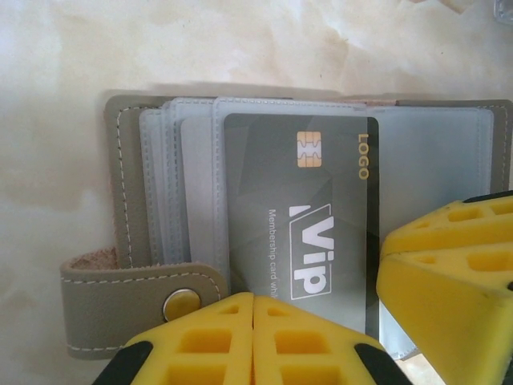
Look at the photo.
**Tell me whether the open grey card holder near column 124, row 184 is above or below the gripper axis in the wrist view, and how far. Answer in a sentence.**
To bring the jaws onto the open grey card holder near column 124, row 184 vertically in the wrist view, the gripper should travel 3.5 centimeters up.

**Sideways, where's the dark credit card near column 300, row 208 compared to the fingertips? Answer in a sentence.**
The side-to-side move that centers the gripper on the dark credit card near column 300, row 208 is 1.4 centimeters to the right.

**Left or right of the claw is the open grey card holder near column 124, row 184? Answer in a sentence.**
To grasp the open grey card holder near column 124, row 184, the jaws have to slide left.

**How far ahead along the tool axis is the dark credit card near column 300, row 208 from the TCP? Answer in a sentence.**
The approach depth from the fingertips to the dark credit card near column 300, row 208 is about 1.6 centimeters.

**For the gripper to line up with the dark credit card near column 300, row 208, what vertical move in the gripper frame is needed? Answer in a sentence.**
In the eye-in-hand camera, the up/down gap between the gripper's aim and the dark credit card near column 300, row 208 is 2.6 centimeters up.

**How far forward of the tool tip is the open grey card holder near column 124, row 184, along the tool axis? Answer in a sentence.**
Only counting the approach direction, the open grey card holder near column 124, row 184 is forward of the fingertip plane by 1.3 centimeters.

